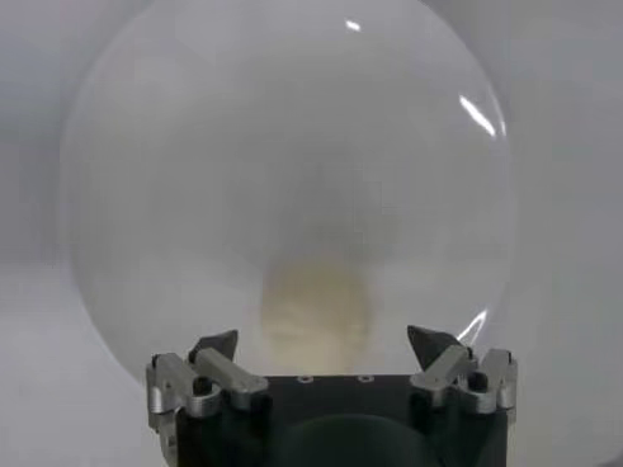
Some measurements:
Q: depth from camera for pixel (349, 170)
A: 30 centimeters
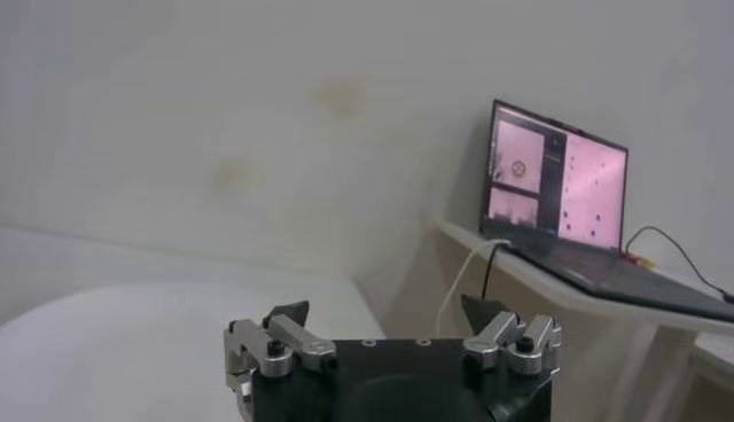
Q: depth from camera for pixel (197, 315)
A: 45 centimeters
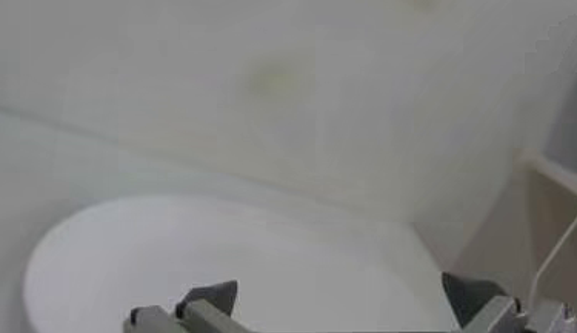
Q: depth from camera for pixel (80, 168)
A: 57 centimeters
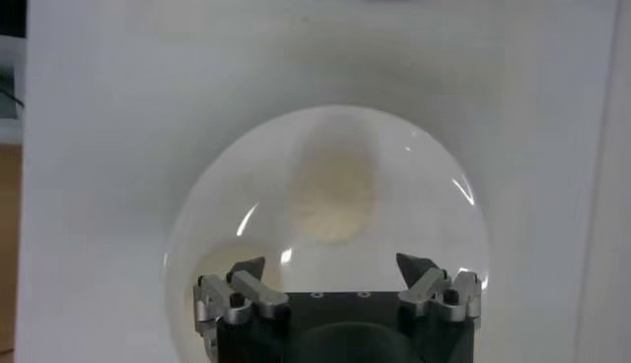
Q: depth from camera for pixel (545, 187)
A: 37 centimeters
